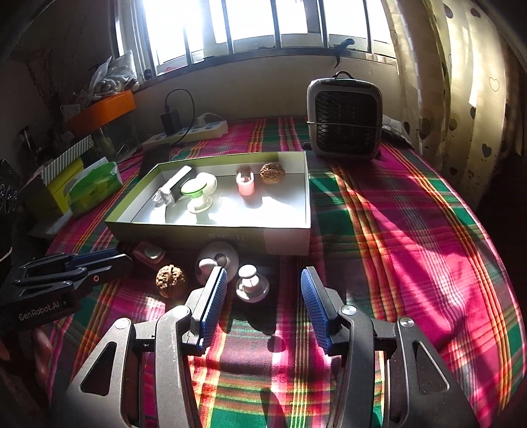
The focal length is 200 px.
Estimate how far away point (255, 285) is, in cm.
14.5
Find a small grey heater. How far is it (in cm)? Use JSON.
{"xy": [345, 109], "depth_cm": 24.7}
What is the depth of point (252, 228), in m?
0.163
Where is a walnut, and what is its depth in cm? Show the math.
Location: (271, 173)
Opposite edges: (260, 175), (284, 171)
Apparent size = √((284 − 260)² + (175 − 171)²) = 24 px
Actual size ≈ 3.2 cm
Depth = focal length × actual size ÷ apparent size = 200 × 3.2 ÷ 24 = 26.7 cm
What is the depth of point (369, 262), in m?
0.164
